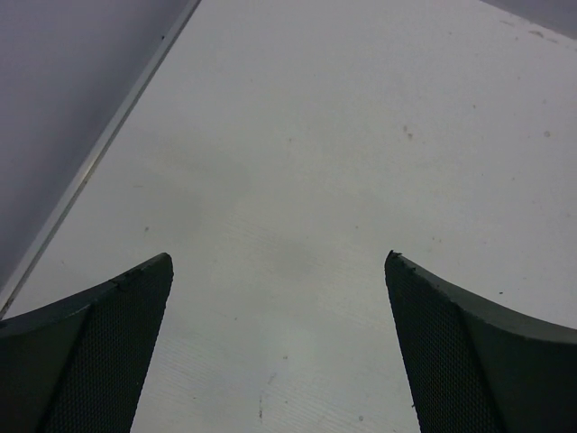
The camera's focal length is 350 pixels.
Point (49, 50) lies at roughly 32.3 cm from the camera.
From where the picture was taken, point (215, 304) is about 35.2 cm away.
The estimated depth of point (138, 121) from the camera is 39.3 cm.
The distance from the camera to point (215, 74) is 41.6 cm.
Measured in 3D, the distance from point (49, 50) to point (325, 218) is 31.1 cm.
